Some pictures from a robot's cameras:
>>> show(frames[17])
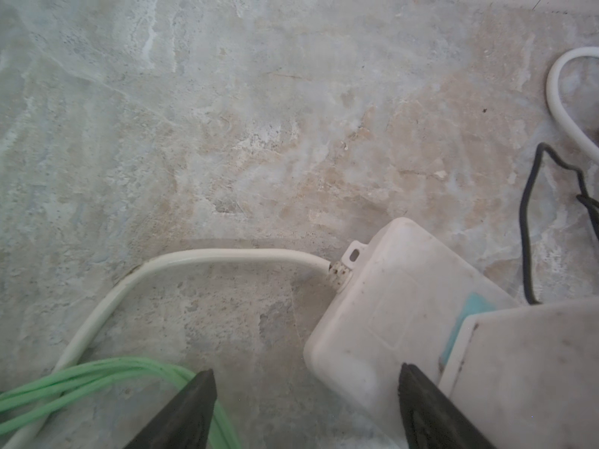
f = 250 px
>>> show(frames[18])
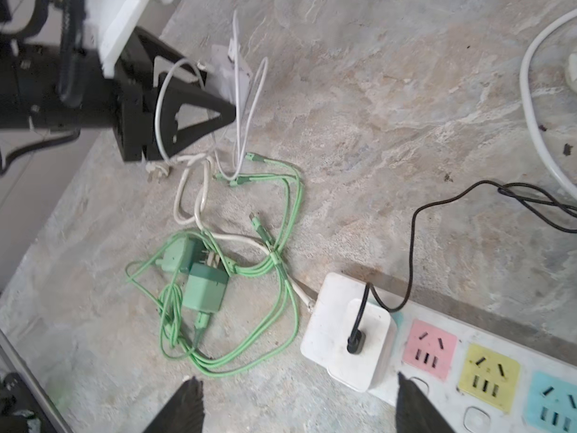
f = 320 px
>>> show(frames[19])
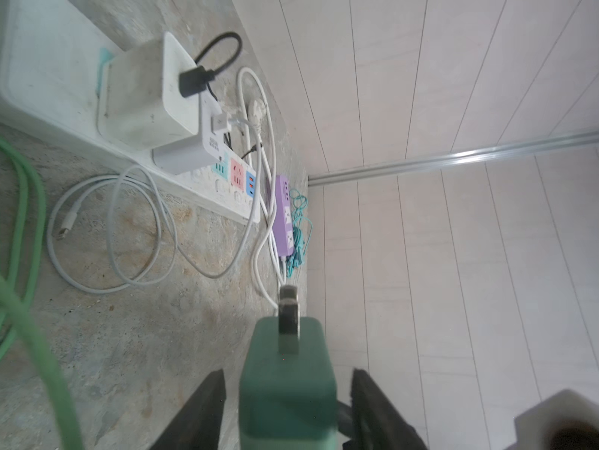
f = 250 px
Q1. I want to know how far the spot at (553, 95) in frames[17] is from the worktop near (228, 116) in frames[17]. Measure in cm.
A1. Roughly 25.2 centimeters in a straight line.

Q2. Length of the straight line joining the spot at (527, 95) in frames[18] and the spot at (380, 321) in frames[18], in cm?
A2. approx 25.3 centimeters

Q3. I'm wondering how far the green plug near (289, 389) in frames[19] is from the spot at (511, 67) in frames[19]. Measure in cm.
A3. Around 80.1 centimeters, point to point.

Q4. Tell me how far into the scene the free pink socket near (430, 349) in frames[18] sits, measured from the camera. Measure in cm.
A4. 25.1 centimeters.

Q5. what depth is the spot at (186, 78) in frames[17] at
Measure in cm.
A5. Roughly 17.1 centimeters from the viewpoint.

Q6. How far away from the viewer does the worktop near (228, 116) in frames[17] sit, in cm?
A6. Roughly 16.4 centimeters from the viewpoint.

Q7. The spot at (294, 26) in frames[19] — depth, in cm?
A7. The spot at (294, 26) in frames[19] sits about 52.3 centimeters away.

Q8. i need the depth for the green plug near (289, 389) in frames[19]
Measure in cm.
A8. It's 7.1 centimeters away.

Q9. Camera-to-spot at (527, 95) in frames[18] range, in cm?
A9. Depth: 29.8 centimeters.

